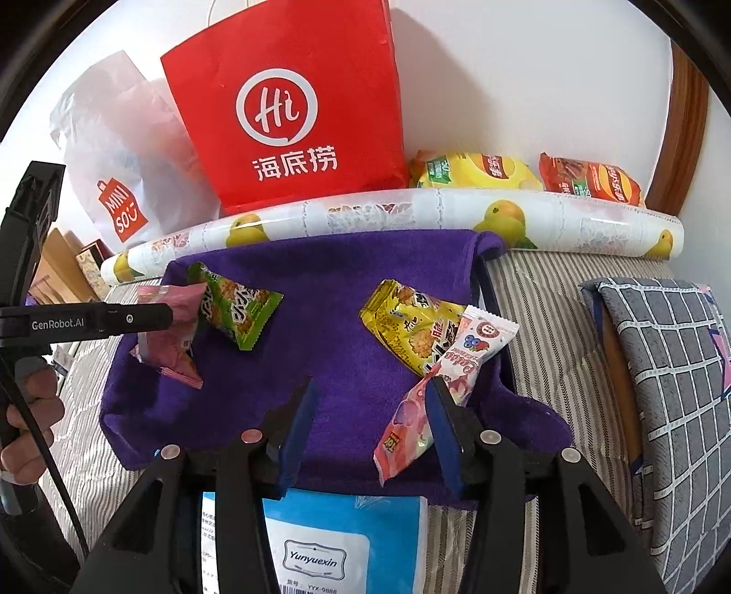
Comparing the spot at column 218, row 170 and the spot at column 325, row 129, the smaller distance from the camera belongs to the spot at column 325, row 129.
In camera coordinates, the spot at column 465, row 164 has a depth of 28.2 cm.
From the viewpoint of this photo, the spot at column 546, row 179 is 29.2 cm away.
